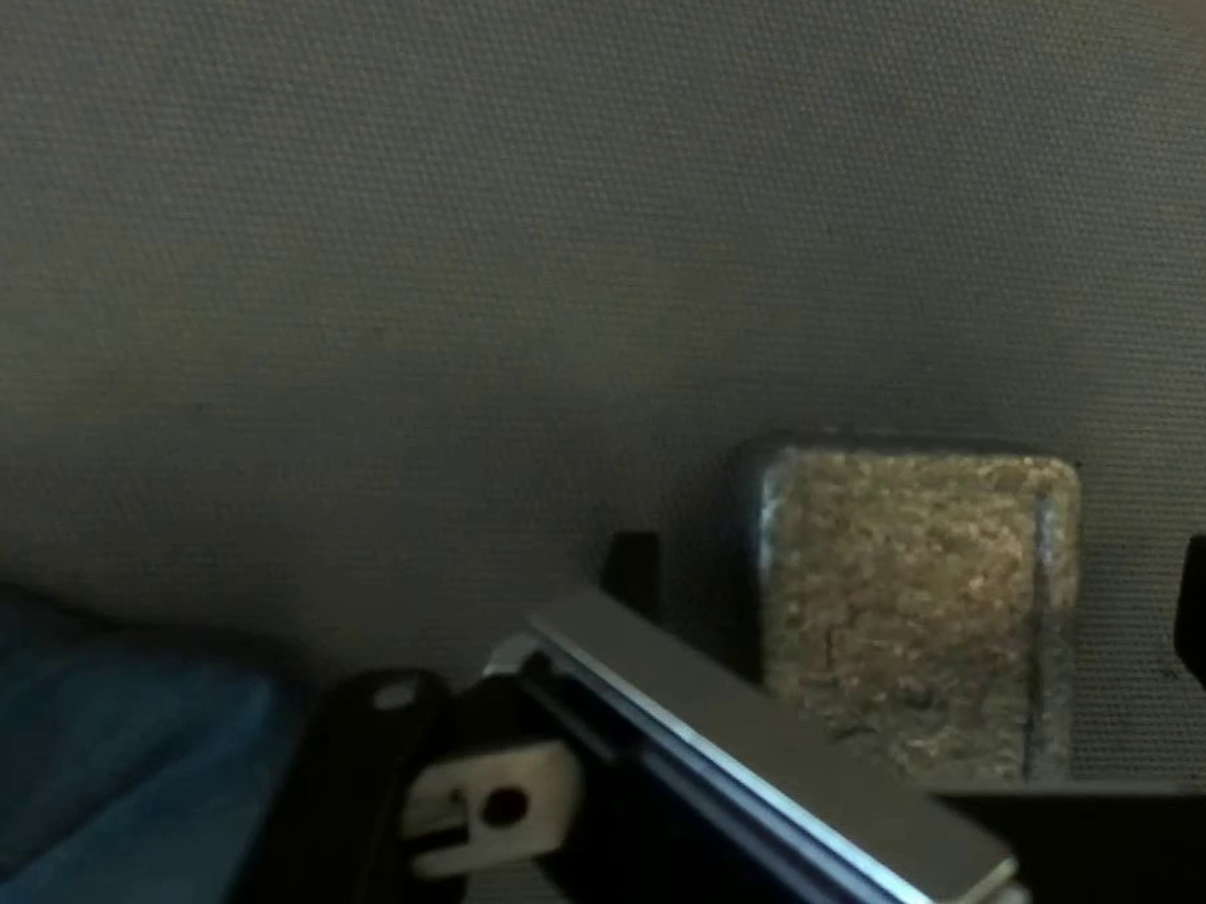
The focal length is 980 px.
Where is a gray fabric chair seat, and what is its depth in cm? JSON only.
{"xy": [522, 213], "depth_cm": 15.4}
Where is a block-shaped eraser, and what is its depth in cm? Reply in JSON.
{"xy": [921, 571], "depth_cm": 14.5}
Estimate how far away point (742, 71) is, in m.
0.16
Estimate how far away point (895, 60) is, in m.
0.16
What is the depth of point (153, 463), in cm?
14.9
